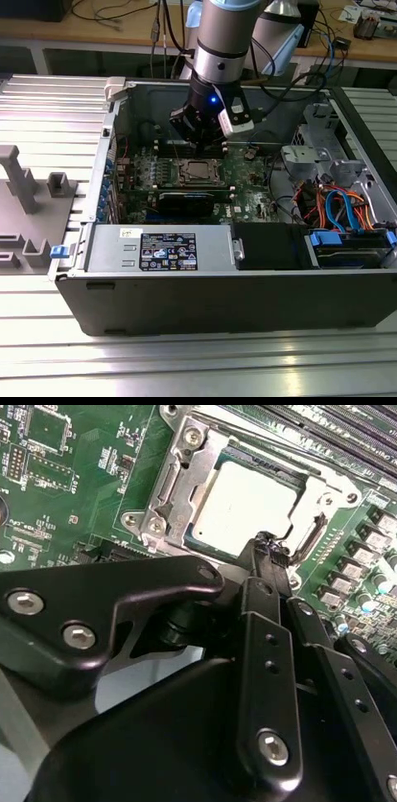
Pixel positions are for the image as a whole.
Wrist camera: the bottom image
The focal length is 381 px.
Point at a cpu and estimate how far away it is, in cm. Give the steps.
Location: (243, 504)
Opposite edges: (206, 495), (284, 534)
Size in the image = sqrt((284 - 206)**2 + (534 - 495)**2) = 87 px
Actual size ~ 4.3 cm
Depth = focal length * actual size / size in the image = 381 * 4.3 / 87 = 18.8 cm
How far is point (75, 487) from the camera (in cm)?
17.7
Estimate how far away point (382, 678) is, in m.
0.11
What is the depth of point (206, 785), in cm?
6.1
